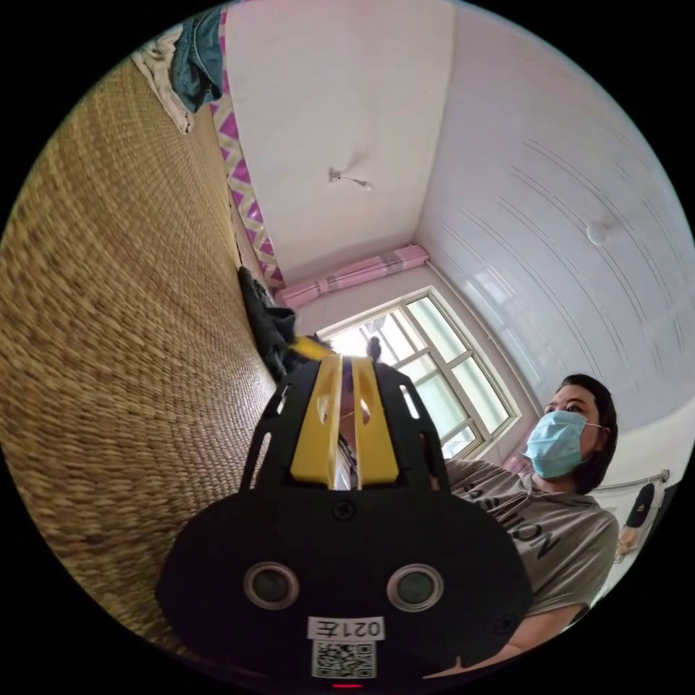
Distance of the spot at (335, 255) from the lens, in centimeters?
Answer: ~217.1 cm.
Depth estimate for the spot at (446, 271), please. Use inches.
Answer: ~91.5 in.
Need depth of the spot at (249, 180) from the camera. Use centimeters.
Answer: ~108.2 cm.
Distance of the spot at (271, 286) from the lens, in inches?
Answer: ~83.1 in.
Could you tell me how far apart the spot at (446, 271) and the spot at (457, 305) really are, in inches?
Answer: ~17.9 in.
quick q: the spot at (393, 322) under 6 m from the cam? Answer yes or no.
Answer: Yes.
